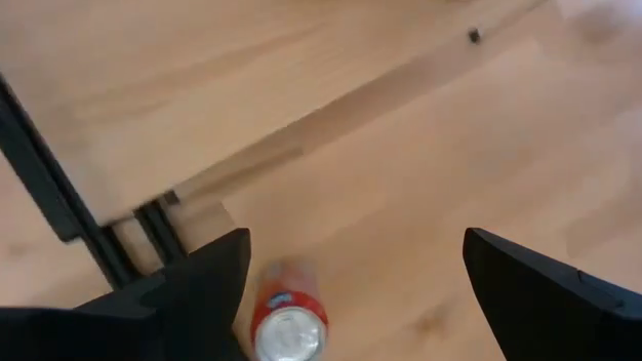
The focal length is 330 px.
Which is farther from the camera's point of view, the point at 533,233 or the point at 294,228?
the point at 533,233

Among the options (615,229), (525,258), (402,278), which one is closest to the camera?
(525,258)

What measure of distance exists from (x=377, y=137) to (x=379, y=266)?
0.153 metres

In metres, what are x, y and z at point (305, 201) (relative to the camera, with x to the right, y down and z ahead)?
(-0.018, 0.024, 0.383)

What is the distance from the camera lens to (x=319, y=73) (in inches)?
9.14

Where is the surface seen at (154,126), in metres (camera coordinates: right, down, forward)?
(-0.110, -0.036, 0.220)

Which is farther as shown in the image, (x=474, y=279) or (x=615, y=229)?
(x=615, y=229)

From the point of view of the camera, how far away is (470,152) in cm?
40.6

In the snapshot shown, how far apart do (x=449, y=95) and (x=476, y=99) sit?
0.035 meters

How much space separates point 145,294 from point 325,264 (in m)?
0.336

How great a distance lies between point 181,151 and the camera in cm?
22.3

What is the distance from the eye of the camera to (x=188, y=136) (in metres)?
0.223

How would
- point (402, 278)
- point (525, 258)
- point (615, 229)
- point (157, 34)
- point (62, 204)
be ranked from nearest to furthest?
point (525, 258) → point (157, 34) → point (62, 204) → point (402, 278) → point (615, 229)

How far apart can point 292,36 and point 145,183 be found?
0.461ft

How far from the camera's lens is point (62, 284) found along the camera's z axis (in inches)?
13.57

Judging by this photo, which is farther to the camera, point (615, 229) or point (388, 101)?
point (615, 229)

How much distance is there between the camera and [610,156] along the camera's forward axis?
17.02 inches

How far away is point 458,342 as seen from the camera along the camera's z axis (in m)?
0.414

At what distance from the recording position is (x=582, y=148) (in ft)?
1.398

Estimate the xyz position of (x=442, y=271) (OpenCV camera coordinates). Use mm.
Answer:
(150, 112, 407)

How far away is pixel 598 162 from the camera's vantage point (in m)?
0.430

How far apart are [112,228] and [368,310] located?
30.1 cm

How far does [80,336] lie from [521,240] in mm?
478
